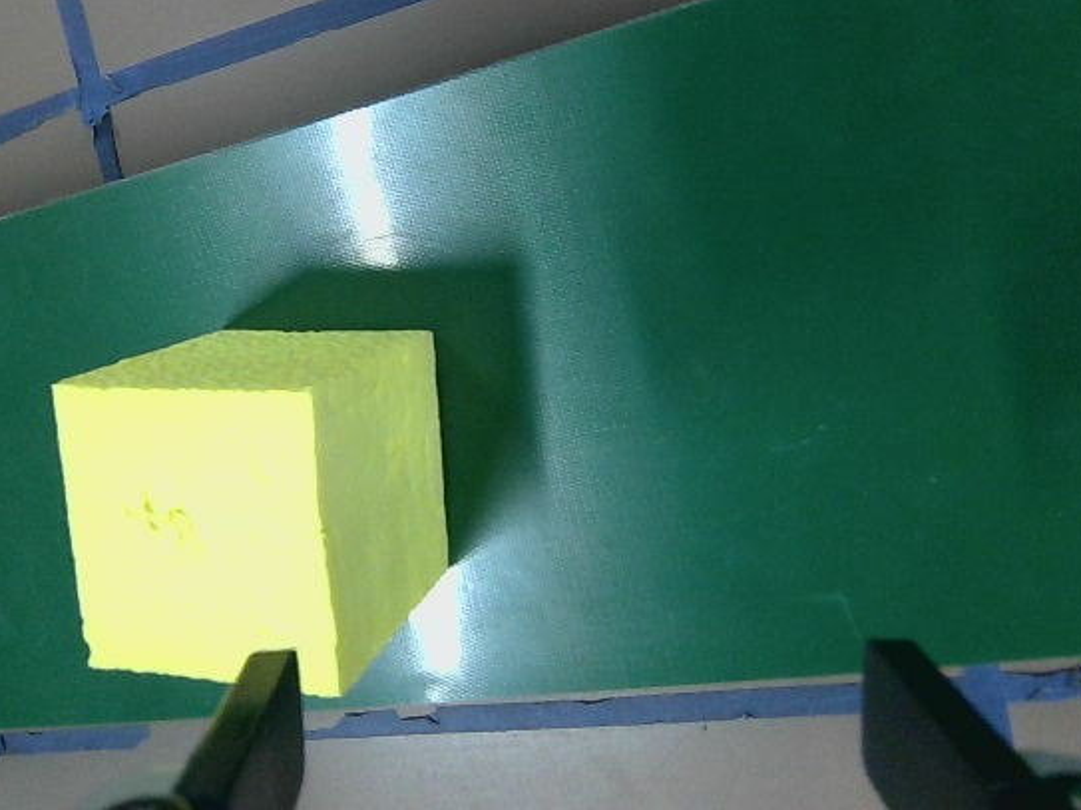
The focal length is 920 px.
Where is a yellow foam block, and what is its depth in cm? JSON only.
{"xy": [253, 472], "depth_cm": 17.1}
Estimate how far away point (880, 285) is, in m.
0.190
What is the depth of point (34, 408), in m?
0.258
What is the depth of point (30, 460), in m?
0.261
